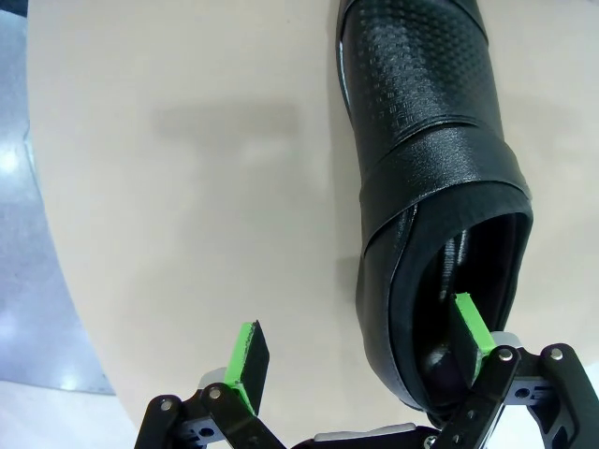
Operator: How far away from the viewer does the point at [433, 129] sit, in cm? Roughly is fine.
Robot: Looks like 11 centimeters.
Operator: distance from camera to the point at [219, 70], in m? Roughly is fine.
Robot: Its depth is about 0.17 meters.
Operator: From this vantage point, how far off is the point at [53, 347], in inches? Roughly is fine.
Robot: That's 50 inches.
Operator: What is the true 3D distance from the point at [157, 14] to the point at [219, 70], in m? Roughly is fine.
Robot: It's about 0.05 meters.
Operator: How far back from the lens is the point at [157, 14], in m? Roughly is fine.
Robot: About 0.15 meters from the camera.
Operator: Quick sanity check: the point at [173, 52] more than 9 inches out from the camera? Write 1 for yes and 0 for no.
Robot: 0
